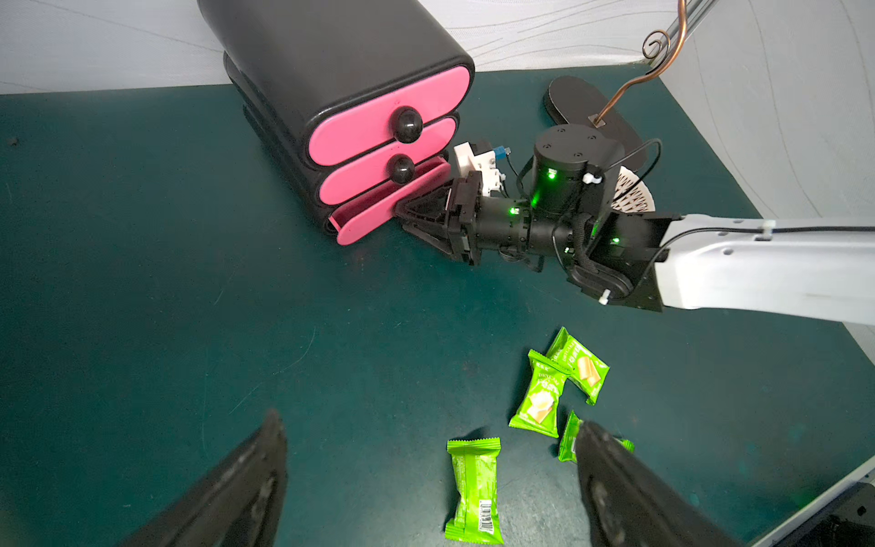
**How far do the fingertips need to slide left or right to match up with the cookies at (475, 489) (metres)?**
right 0.04 metres

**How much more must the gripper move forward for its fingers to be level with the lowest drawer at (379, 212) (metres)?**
0.29 metres

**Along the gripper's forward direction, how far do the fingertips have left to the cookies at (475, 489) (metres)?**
0.11 metres

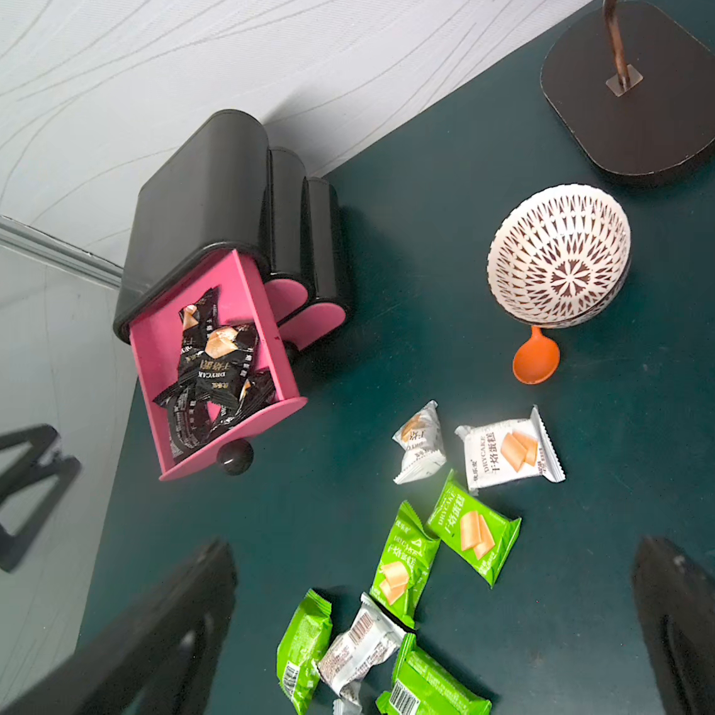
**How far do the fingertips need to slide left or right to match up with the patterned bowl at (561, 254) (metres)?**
right 0.12 metres

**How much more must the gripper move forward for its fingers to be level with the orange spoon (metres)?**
0.26 metres

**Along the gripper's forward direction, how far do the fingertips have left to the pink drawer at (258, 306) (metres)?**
0.31 metres

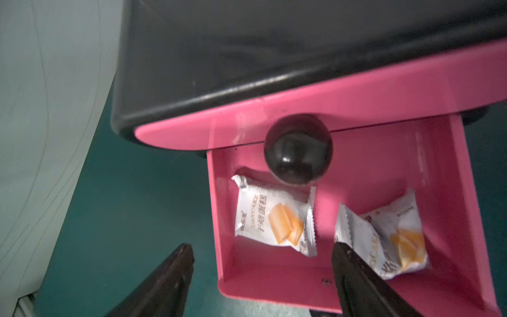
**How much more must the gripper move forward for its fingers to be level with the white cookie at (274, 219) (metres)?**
0.04 metres

